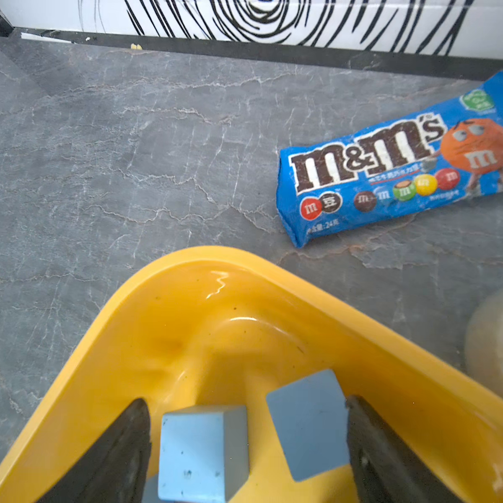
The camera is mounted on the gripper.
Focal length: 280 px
How far in front of the end effector tip, along its axis, is the blue candy packet @ (419, 161), in inches? 3.5 inches
Where does the yellow tray @ (201, 256) sit laterally compared with the fingertips, in inches? left by 0.7 inches
Right or left: which way to slide the gripper toward the blue candy packet @ (419, 161)? right
Compute the distance along the gripper's forward axis from the finger tips to the yellow tray @ (201, 256). I need it in inches. 1.2 inches
